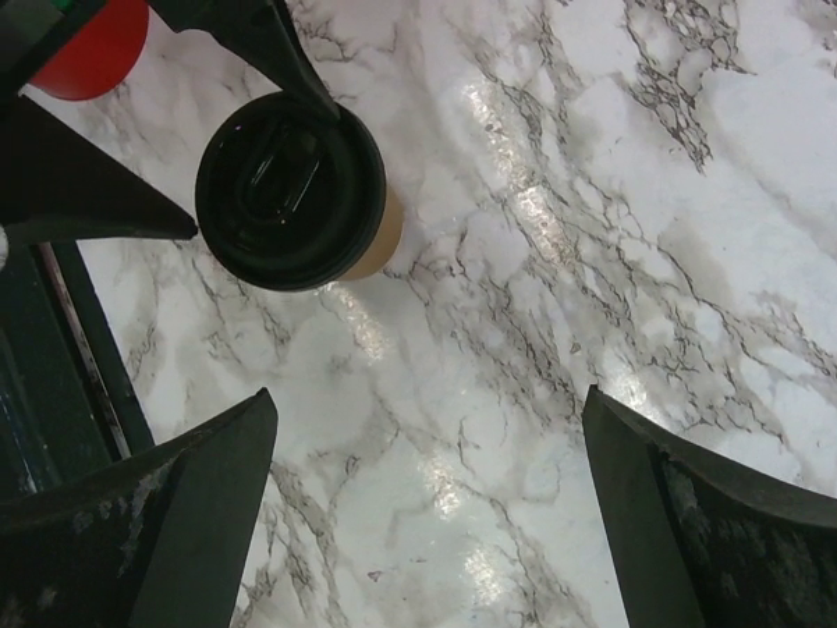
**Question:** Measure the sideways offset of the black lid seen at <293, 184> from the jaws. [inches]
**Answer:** Left: 2.3 in.

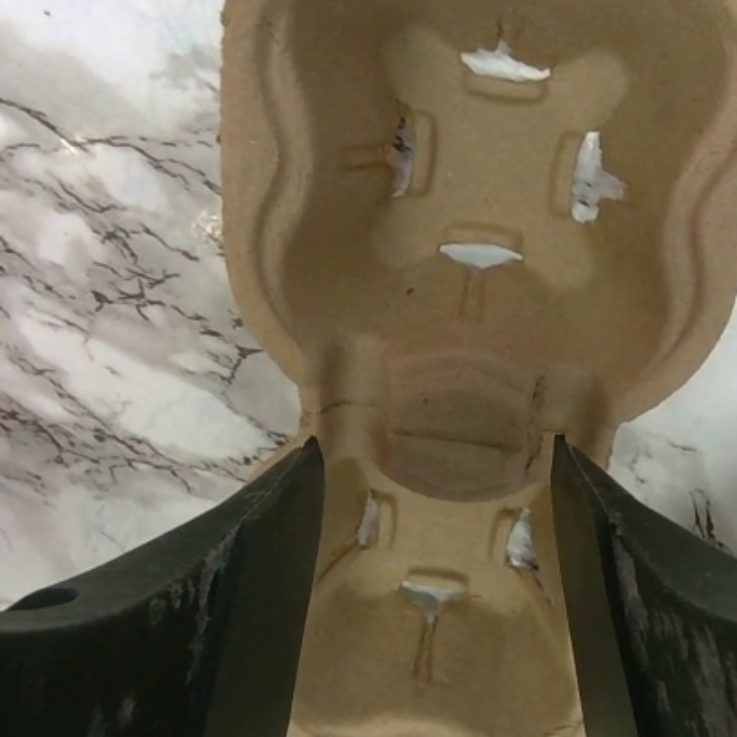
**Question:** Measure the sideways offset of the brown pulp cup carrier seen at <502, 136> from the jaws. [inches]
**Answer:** Right: 0.6 in.

